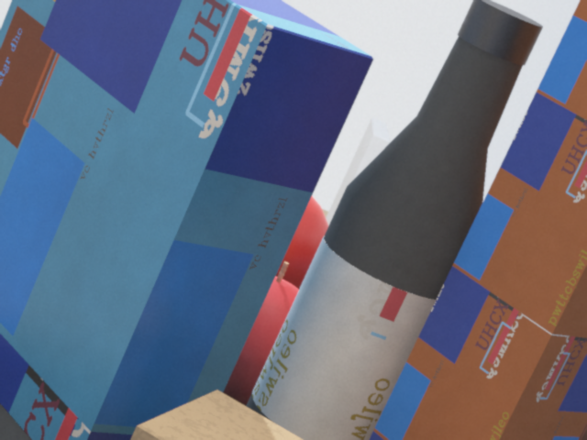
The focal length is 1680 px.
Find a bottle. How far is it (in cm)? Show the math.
Pixel: (393, 243)
Opposite edges: (343, 193), (459, 249)
Size in the image = sqrt((459 - 343)^2 + (249 - 193)^2) = 129 px
Real size ≈ 5.3 cm
Depth = focal length * real size / size in the image = 1680 * 5.3 / 129 = 69.0 cm
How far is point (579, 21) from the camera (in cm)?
64.5
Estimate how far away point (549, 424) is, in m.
0.667
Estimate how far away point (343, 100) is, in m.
0.650
